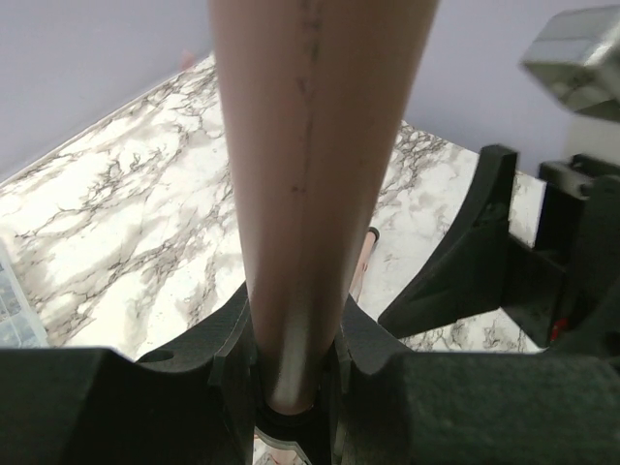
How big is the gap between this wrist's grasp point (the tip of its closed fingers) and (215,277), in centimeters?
28.1

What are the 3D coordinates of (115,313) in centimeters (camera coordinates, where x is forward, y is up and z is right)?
(37.9, -7.6, -19.8)

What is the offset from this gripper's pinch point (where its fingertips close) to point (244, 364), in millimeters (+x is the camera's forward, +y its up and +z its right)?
(-57, -12, -10)

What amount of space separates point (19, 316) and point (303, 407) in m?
0.332

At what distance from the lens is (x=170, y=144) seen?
1.738 feet

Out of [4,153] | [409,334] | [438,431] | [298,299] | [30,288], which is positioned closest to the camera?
[438,431]

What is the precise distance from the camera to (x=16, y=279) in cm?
35.7

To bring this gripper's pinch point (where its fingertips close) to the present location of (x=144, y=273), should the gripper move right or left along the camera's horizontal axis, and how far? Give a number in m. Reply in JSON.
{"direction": "left", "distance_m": 0.175}

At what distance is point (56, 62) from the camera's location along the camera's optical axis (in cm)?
47.0

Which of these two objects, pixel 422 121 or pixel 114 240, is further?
pixel 422 121

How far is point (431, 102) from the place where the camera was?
23.03 inches

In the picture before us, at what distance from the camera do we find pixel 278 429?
11.7cm

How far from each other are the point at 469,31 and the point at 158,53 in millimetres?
461

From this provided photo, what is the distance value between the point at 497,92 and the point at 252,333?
55.3cm

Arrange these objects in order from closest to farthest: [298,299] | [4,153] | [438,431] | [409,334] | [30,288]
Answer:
[438,431] < [298,299] < [409,334] < [30,288] < [4,153]

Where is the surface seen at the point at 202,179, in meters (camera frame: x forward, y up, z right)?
(0.494, 0.075, -0.144)

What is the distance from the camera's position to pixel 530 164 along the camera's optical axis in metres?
0.563

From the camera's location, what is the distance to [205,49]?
0.677 metres

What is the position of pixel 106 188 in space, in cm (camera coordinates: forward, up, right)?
(47.4, 6.1, -26.0)

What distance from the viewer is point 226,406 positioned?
0.235ft

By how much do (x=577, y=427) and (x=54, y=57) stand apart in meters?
0.602

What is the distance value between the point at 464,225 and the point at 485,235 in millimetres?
13

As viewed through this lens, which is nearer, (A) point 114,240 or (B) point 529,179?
(A) point 114,240

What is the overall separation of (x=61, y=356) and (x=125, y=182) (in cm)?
50.5

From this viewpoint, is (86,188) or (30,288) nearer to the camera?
(30,288)

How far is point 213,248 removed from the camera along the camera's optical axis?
433 millimetres

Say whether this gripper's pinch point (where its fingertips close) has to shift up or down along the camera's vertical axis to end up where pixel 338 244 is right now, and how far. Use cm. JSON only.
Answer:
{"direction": "up", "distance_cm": 1.8}
